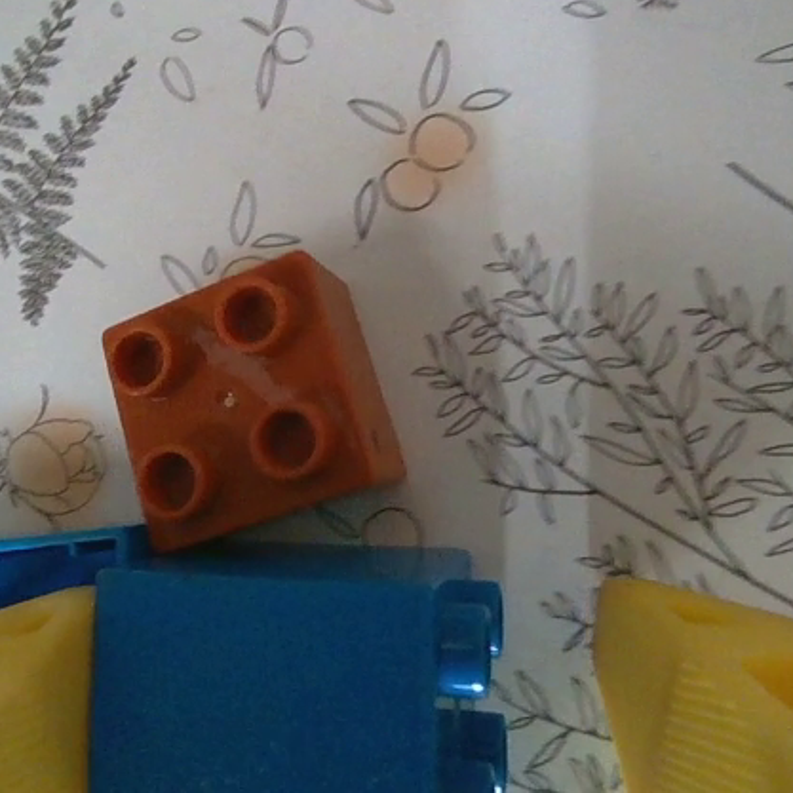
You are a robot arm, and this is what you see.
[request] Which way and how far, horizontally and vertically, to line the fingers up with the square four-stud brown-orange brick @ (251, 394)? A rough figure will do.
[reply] 14 millimeters to the left, then 25 millimeters up
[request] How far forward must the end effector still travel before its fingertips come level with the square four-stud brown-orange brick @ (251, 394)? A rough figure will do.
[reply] 13 millimeters
